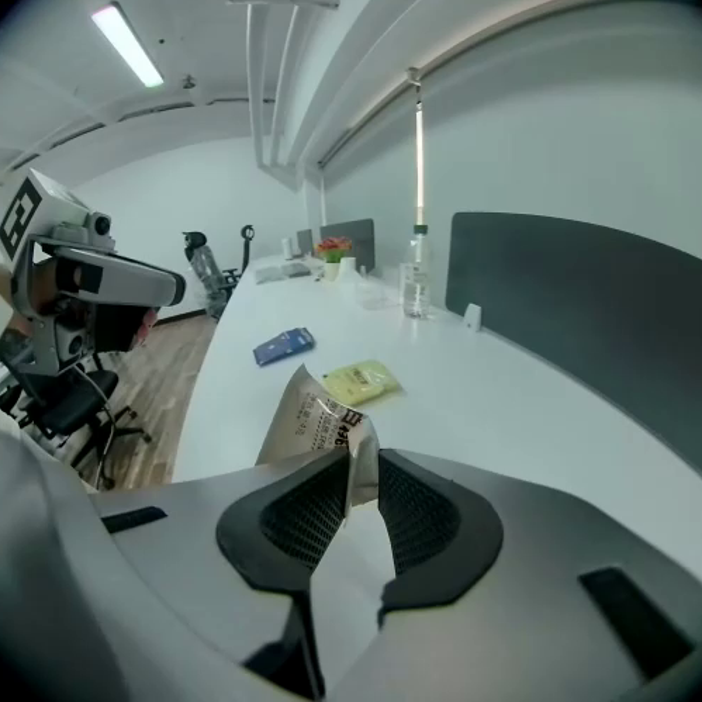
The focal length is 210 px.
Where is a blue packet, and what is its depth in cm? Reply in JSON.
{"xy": [289, 342], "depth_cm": 40.4}
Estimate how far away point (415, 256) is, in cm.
45.1
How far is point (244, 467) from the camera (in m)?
0.20
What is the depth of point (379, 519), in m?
0.15
